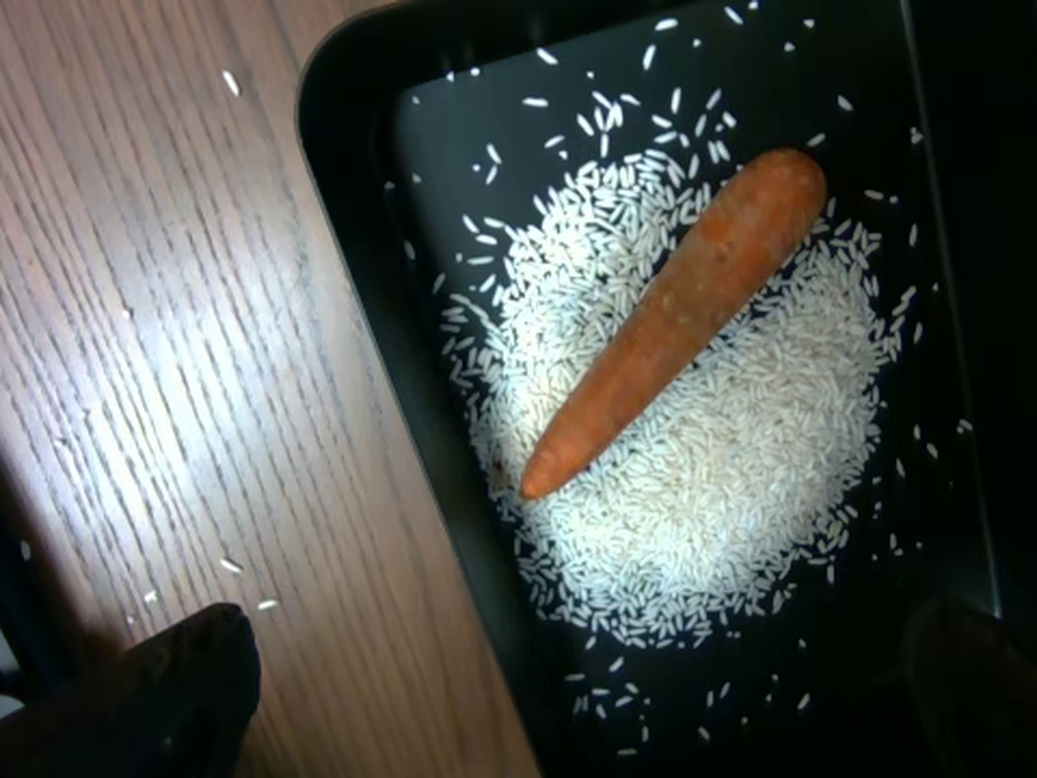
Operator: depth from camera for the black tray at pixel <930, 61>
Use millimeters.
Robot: about 211 millimeters
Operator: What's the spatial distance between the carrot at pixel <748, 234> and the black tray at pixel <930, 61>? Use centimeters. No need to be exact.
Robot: about 8 centimeters
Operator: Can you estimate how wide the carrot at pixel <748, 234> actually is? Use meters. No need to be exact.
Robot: about 0.02 meters
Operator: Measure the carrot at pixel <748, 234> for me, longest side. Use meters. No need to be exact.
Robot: about 0.13 meters
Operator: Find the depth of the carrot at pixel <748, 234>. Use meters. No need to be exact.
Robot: about 0.19 meters
